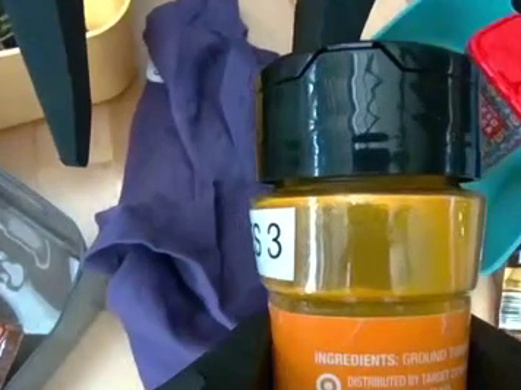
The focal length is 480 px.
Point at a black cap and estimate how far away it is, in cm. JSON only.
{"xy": [369, 100], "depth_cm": 7.5}
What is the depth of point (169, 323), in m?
0.21
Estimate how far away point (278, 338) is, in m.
0.09
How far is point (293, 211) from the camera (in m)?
0.08
